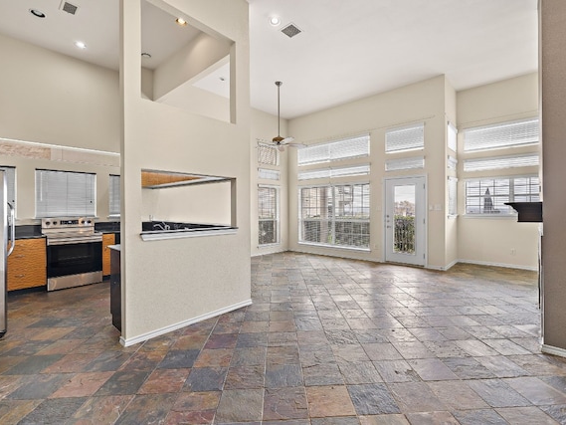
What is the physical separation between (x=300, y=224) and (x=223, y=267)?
4722 millimetres

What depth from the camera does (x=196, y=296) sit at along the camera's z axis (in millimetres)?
3217

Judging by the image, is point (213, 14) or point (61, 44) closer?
point (213, 14)

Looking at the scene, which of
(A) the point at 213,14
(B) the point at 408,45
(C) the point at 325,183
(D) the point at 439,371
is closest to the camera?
(D) the point at 439,371

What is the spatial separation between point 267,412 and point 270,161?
21.4 feet

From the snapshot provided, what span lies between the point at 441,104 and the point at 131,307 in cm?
609

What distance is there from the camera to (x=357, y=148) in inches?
272

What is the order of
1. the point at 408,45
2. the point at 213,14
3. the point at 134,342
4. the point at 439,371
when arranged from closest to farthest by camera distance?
the point at 439,371
the point at 134,342
the point at 213,14
the point at 408,45

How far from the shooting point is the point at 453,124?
594cm

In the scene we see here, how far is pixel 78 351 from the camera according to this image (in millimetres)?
2601

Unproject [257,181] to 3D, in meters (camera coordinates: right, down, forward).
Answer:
(-0.65, -0.80, 7.39)

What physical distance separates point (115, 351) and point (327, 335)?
6.34ft

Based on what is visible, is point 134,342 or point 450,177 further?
point 450,177

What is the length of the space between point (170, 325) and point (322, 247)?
502 centimetres

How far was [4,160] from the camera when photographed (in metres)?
4.36

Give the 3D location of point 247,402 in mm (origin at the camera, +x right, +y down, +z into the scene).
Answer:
(-230, 1243, 1876)

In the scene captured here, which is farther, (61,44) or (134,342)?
(61,44)

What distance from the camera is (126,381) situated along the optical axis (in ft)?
7.01

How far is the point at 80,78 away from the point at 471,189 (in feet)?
25.9

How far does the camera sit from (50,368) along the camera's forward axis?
2.34 m

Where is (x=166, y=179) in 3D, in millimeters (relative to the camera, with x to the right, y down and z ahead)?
(-1894, -539, 4756)

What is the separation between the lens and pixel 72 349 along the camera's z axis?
263 cm

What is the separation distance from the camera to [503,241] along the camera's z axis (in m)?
5.66
